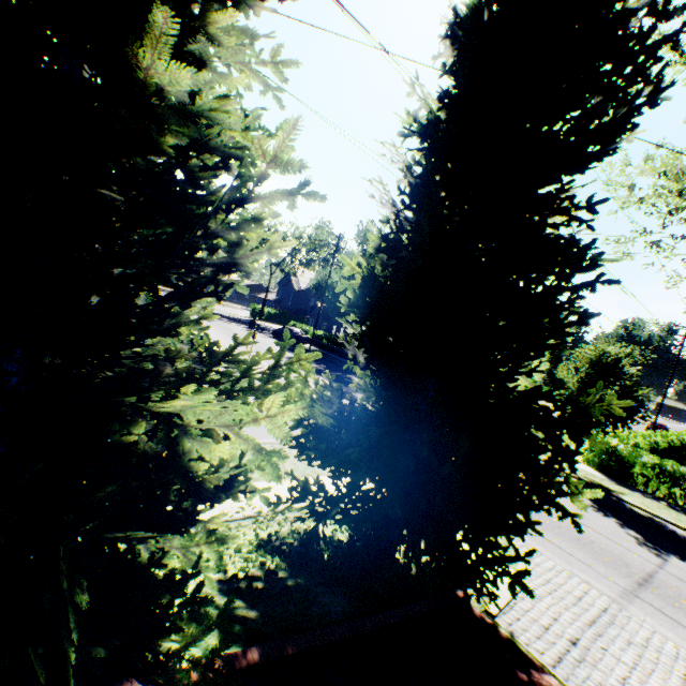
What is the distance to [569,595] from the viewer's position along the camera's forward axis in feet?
23.0

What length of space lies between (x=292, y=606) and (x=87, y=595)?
162 inches

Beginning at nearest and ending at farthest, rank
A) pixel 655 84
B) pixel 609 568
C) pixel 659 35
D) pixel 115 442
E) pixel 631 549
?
pixel 115 442
pixel 655 84
pixel 609 568
pixel 631 549
pixel 659 35

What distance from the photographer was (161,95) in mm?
2465

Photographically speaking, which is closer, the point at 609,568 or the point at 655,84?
the point at 655,84

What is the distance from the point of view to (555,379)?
76.1 meters

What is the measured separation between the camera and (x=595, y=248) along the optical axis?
192 inches

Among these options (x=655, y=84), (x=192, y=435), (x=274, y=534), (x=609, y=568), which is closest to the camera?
(x=192, y=435)

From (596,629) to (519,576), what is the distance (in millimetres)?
4181

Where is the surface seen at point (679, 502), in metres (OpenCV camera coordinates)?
(15.77, 7.47, 16.09)

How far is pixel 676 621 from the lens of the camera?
282 inches

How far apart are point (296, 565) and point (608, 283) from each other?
5955 millimetres

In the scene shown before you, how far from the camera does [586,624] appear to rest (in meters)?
6.29

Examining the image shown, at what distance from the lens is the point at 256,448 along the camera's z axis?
2.51 metres

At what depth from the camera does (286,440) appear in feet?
8.18

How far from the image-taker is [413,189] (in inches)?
230

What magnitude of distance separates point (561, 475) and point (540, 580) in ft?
11.4

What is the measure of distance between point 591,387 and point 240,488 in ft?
57.2

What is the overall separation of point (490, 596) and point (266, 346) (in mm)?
26626

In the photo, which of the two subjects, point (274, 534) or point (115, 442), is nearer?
point (115, 442)

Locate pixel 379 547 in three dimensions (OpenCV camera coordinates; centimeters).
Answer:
(61, 335, 563)

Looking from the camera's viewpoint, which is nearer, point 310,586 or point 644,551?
point 310,586

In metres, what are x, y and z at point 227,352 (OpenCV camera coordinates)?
(-1.11, 0.09, 3.32)
